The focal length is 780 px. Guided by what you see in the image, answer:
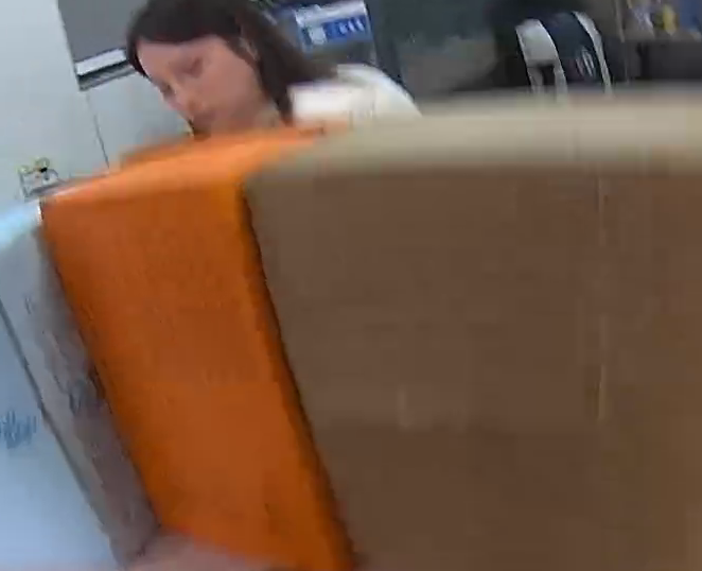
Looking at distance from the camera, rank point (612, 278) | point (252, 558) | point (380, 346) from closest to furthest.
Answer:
point (612, 278), point (380, 346), point (252, 558)

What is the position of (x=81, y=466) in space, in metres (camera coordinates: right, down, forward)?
(-0.206, 0.128, 0.560)

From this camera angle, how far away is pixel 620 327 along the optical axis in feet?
1.052

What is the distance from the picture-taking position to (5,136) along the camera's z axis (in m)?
3.170

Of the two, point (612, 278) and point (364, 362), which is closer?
point (612, 278)

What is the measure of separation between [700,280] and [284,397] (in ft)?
0.886

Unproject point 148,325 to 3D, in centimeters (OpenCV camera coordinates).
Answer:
(-13.6, 2.3, 52.1)

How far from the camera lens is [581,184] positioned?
0.307 m

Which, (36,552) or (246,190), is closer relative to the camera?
(246,190)

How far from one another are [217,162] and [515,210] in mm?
199

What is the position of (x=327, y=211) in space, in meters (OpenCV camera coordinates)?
(-0.013, -0.038, 0.403)

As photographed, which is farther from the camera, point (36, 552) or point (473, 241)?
point (36, 552)

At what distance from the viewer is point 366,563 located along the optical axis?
0.516 metres

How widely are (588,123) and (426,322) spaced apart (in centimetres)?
12.6

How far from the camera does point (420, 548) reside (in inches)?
18.60

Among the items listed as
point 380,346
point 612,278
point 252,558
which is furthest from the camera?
point 252,558

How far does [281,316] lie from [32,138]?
3.222 metres

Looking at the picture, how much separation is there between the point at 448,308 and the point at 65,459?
1.095 ft

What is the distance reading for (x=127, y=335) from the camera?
0.539m

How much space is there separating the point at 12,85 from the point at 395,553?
327.9cm

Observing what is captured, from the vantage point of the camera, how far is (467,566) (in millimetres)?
452

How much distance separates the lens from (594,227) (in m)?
0.311

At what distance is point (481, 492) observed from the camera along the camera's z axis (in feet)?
1.373
